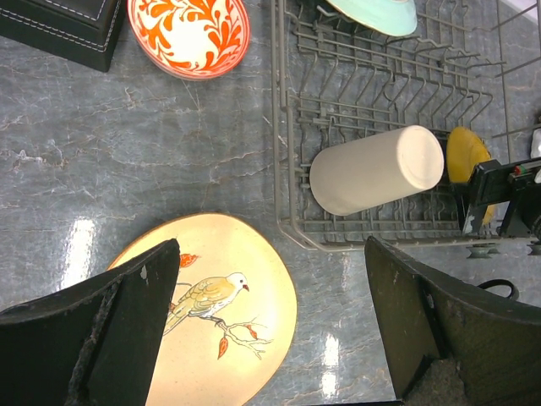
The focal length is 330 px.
Is the small red-orange bowl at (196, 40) at a distance of less than 40 cm from the tips of the gripper fingers? Write 1 for yes and 0 for no.
Answer: 1
Of the beige cup and the bird plate at (232, 316), which do my fingertips lie closer to?
Answer: The beige cup.
